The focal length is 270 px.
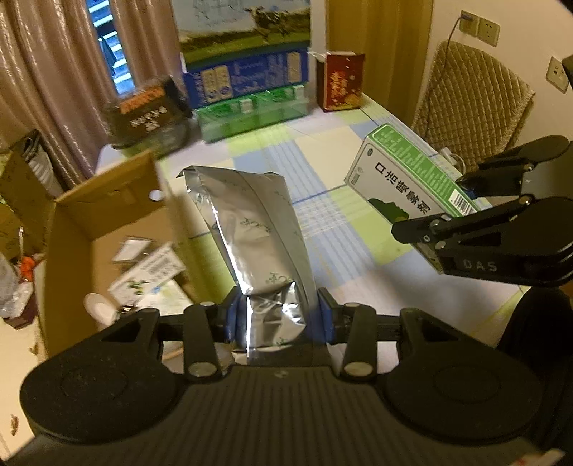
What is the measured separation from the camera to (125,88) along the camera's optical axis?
118.8 cm

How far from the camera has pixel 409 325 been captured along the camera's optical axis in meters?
0.078

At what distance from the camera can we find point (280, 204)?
0.149 m

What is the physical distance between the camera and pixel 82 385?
42 millimetres

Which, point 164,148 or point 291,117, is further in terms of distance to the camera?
point 291,117

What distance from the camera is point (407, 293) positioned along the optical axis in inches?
13.81

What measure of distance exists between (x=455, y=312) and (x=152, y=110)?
66.7 centimetres

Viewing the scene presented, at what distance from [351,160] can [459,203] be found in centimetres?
39.7

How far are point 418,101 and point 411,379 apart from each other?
1.265 m

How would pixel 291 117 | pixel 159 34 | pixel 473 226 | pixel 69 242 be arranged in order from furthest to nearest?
pixel 159 34 > pixel 291 117 > pixel 69 242 > pixel 473 226

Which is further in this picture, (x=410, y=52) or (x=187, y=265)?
(x=410, y=52)

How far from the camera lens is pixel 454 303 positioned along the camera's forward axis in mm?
330

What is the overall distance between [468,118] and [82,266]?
1188 mm

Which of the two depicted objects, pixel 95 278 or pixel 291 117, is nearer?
pixel 95 278

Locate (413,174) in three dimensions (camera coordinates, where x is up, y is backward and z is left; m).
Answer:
(0.035, -0.159, -0.087)

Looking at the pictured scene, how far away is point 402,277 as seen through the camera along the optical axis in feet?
1.203

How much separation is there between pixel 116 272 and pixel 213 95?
0.406m

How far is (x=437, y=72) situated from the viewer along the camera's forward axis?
2.508ft

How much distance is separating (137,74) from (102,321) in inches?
55.08

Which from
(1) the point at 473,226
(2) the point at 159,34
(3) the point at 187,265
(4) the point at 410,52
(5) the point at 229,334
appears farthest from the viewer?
(2) the point at 159,34

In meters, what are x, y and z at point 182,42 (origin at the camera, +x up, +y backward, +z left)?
(0.355, -0.395, 0.188)

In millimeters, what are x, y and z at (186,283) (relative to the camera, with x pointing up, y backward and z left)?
(-82, -378, 142)

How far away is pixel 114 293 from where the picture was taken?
33.5cm
